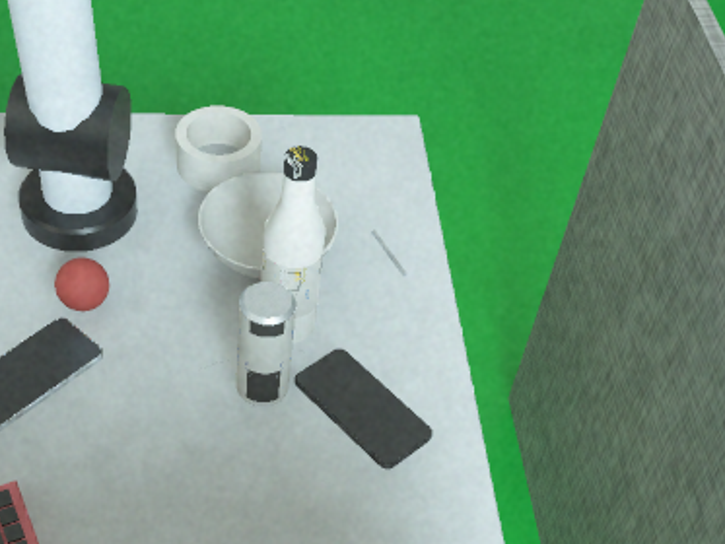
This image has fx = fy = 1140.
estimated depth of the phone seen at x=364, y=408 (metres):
1.133
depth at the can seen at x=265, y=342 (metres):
1.055
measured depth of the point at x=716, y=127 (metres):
1.200
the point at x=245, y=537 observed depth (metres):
1.029
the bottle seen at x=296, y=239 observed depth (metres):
1.086
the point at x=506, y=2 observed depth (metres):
2.779
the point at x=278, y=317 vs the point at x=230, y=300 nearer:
point at x=278, y=317
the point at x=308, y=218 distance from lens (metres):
1.080
